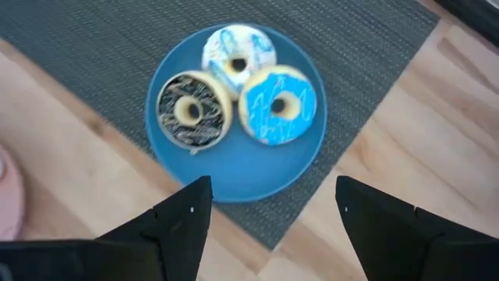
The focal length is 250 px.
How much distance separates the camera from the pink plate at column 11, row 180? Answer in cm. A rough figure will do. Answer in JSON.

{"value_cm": 30}

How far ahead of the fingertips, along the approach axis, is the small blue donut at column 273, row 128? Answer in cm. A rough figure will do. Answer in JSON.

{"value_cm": 16}

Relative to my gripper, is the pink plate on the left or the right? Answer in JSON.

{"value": "left"}

